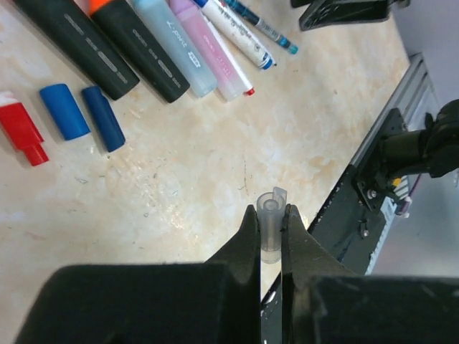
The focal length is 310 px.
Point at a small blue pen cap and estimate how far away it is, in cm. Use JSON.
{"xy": [57, 97], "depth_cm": 17.6}
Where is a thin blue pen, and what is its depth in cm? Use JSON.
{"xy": [257, 21], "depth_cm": 30.4}
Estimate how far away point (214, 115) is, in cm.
26.8
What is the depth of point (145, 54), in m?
0.214
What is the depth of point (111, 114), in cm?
20.0
